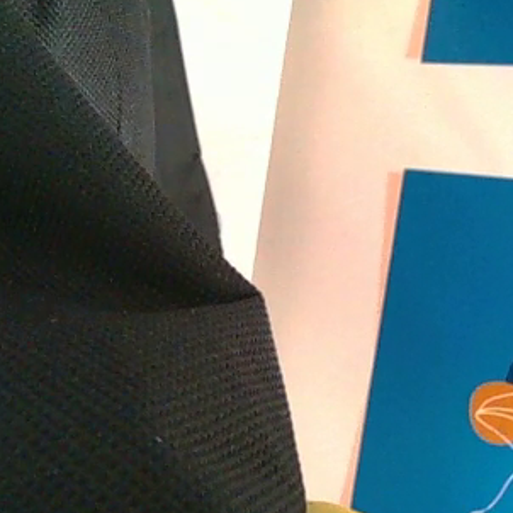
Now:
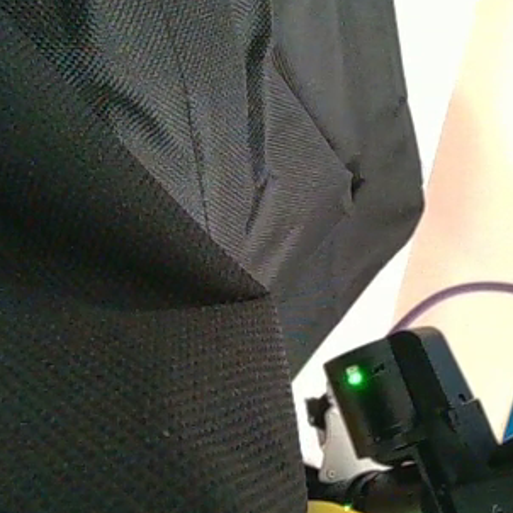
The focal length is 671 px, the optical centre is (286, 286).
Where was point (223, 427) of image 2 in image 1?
on the gripper
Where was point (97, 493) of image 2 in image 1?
on the gripper
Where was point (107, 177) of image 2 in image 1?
on the gripper
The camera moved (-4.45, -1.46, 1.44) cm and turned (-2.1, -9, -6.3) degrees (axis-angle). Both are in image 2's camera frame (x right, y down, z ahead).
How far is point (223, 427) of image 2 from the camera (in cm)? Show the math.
In image 1: it moves with the camera, so can't triangulate
Depth by eye ~ 6.9 cm
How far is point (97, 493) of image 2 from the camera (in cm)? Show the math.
In image 1: it moves with the camera, so can't triangulate
Depth by eye ~ 5.8 cm
